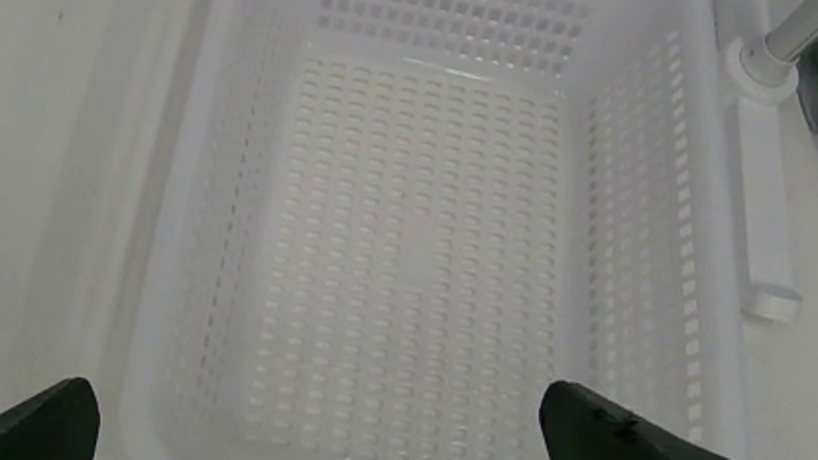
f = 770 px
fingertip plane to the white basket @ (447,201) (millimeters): 273
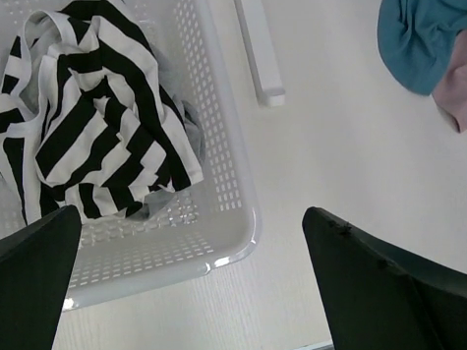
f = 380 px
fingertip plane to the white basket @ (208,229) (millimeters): 144
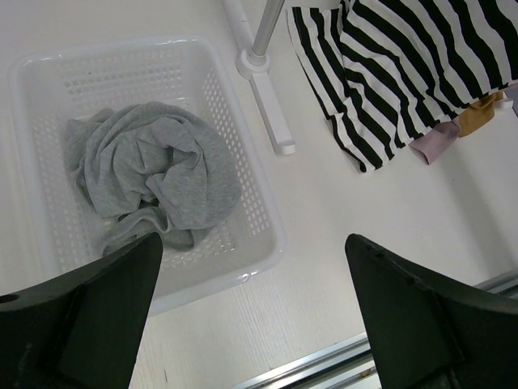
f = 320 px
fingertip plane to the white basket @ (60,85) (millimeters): 307
